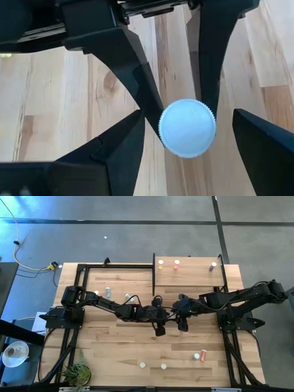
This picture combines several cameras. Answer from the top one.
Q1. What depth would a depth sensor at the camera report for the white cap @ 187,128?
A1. 3.8 inches

